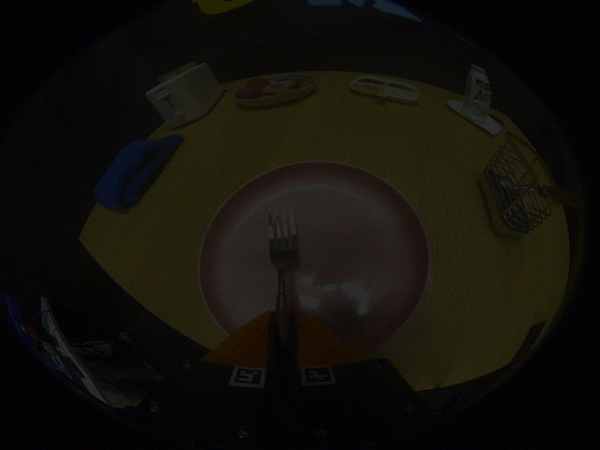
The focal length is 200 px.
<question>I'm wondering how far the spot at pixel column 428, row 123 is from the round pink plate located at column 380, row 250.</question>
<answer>about 30.4 cm</answer>
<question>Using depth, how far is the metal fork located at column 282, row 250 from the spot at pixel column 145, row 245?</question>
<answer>about 21.4 cm</answer>
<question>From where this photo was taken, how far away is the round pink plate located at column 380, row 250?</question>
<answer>about 17.3 cm</answer>
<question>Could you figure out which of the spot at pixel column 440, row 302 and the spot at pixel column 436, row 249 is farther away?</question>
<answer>the spot at pixel column 436, row 249</answer>
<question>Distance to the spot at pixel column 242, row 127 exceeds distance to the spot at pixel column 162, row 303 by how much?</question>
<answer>about 14.7 cm</answer>
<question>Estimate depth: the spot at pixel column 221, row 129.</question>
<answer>about 34.5 cm</answer>
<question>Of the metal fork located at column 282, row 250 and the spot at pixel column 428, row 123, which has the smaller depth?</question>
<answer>the metal fork located at column 282, row 250</answer>
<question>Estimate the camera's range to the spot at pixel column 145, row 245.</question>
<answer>about 23.3 cm</answer>
